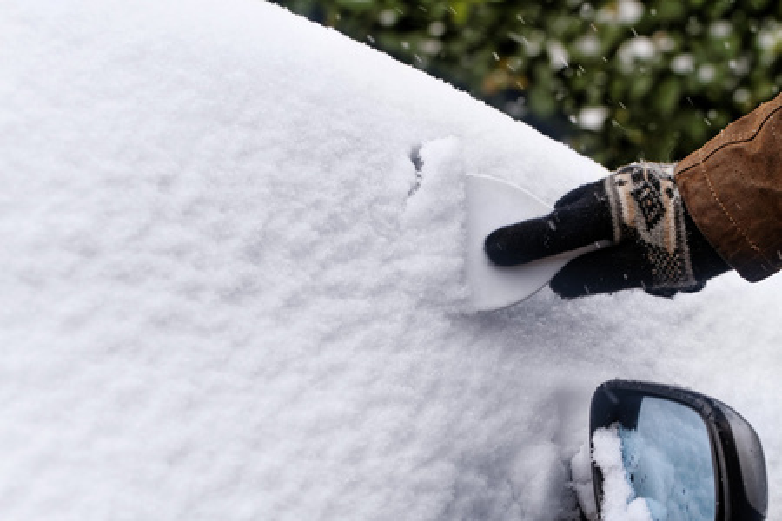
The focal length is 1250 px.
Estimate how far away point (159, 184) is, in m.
0.83
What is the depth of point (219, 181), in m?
0.86
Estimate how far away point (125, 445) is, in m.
0.75
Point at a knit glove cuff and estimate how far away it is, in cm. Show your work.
Pixel: (652, 221)
Opposite edges: (628, 165), (685, 290)
Span in pixels = √((685 − 628)² + (290 − 165)²) = 137 px
Physical span ≈ 10.8 cm
Distance from the camera = focal length × physical span ÷ span in pixels = 1250 × 10.8 ÷ 137 = 98.5 cm
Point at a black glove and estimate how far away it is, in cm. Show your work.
Pixel: (622, 223)
Opposite edges: (487, 238), (704, 238)
Span in pixels = 704 − 487 = 217 px
Physical span ≈ 17.1 cm
Distance from the camera = focal length × physical span ÷ span in pixels = 1250 × 17.1 ÷ 217 = 98.5 cm
